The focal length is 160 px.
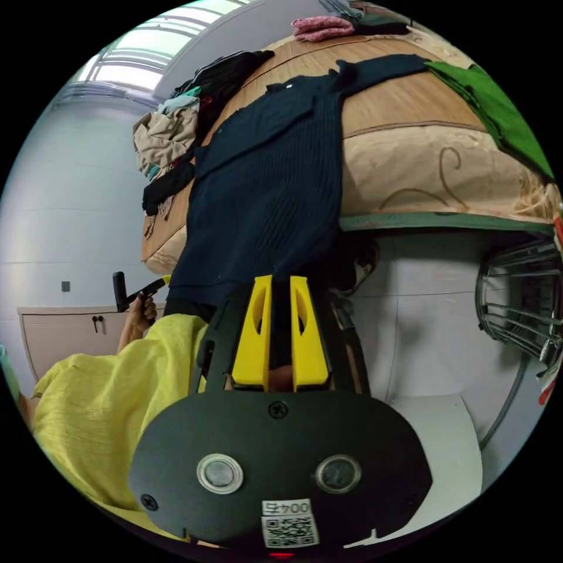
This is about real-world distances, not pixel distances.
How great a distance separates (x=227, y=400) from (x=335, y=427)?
3.8 cm

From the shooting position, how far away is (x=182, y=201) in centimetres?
72.1

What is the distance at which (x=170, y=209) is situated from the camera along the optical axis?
84.8cm

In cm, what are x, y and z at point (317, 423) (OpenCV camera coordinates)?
(1.3, 4.5, 4.1)

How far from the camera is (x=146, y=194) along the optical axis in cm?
91.8

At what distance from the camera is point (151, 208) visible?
39.59 inches

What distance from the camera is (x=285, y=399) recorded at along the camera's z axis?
4.8 centimetres

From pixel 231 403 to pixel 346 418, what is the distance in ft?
0.13

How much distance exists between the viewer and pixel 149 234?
42.04 inches

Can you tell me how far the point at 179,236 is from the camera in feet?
2.08

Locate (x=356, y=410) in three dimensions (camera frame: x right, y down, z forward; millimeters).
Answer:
(27, 43, 42)

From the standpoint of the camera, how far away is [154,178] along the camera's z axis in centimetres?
92.4

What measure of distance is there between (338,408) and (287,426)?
18 millimetres

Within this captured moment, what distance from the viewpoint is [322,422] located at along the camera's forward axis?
0.04 m

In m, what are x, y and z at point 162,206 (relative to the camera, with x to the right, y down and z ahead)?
(-0.828, -0.559, 0.913)
